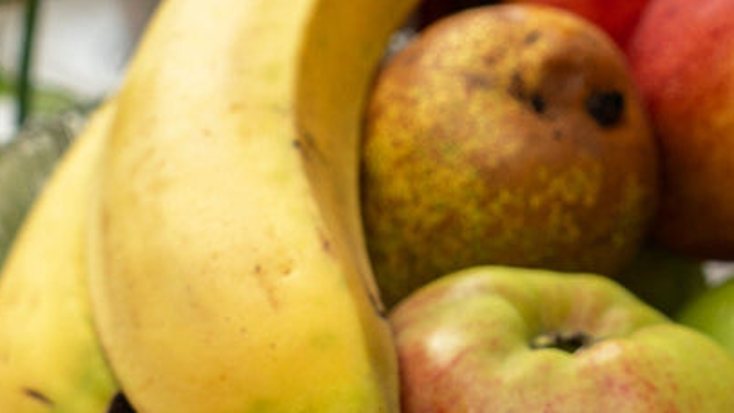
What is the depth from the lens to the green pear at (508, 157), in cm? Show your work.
Opposite edges: (510, 5), (510, 267)
True span across the line of sight ~ 5.3 cm
Span in pixels = 267 - 5 = 262 px
Focal length ~ 1890 px
Distance from the camera = focal length * true span / span in pixels = 1890 * 5.3 / 262 = 38.2 cm
